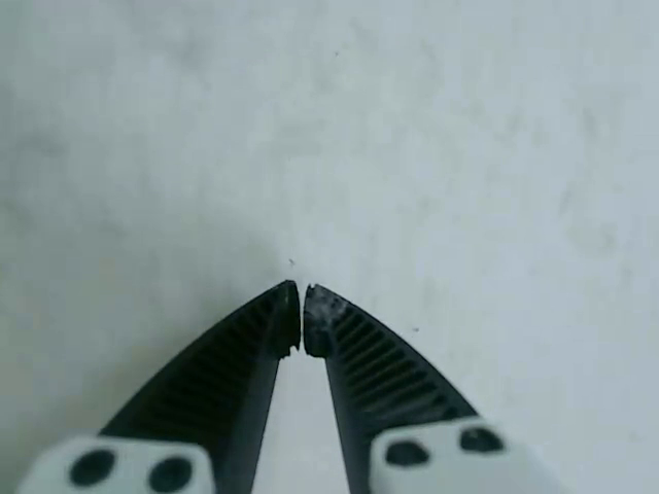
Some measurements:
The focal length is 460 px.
The photo places point <394, 144> at a depth of 157 millimeters.
How much farther point <325, 236> is than point <84, 458> from the camera: 76 millimeters.
The depth at point <2, 392> is 126 millimeters.
The Euclidean distance from point <223, 381> to point <2, 392> measures 74 millimeters.
The actual distance between point <213, 301> and point <84, 458> is close to 69 millimeters.
The vector from point <325, 236> to point <331, 215> has a length of 7 millimeters.
